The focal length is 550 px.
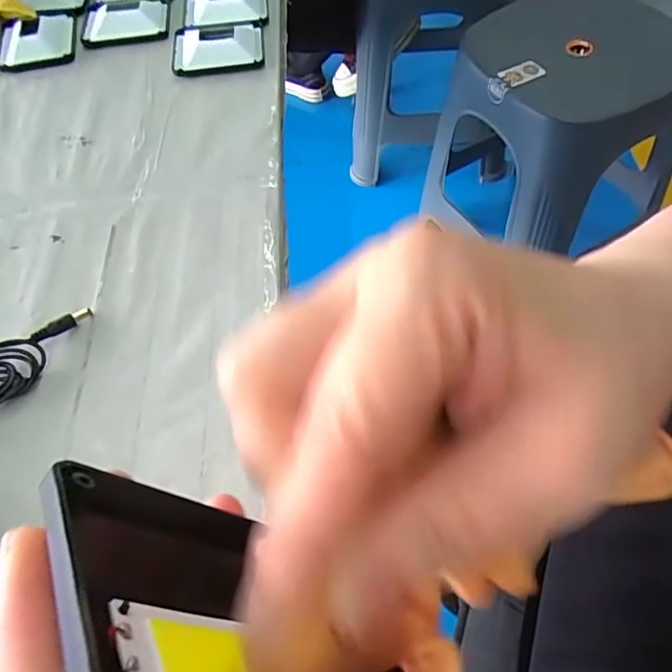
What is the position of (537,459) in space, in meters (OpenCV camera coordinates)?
(0.039, 0.024, 0.107)

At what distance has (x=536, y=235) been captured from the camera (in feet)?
3.57

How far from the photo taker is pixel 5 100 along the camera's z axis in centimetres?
46.0

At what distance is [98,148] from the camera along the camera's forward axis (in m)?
0.44

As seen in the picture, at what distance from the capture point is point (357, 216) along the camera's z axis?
4.882ft

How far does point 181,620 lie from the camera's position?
0.12 meters

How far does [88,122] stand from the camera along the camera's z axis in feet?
1.49

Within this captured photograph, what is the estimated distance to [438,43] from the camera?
151.1 cm

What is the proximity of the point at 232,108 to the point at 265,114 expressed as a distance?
0.03 metres

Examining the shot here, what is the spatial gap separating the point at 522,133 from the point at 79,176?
71.8 cm

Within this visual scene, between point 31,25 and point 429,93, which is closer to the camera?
point 31,25

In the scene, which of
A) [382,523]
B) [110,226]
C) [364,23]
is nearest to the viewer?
[382,523]

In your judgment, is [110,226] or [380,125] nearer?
[110,226]

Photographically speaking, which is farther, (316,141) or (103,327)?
(316,141)

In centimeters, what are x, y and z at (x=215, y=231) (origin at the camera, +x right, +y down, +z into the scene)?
(-8.5, -7.3, 39.0)

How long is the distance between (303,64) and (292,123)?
169 mm

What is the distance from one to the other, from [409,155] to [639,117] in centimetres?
63.0

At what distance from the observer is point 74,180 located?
422 mm

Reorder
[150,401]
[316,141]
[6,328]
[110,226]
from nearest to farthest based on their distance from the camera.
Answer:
1. [150,401]
2. [6,328]
3. [110,226]
4. [316,141]

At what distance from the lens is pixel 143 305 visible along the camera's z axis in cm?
35.5

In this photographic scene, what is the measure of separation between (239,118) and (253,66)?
6.7 centimetres

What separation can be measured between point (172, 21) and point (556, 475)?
56.0 cm

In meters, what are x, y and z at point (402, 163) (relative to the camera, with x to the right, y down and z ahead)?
(0.175, -0.452, 1.452)
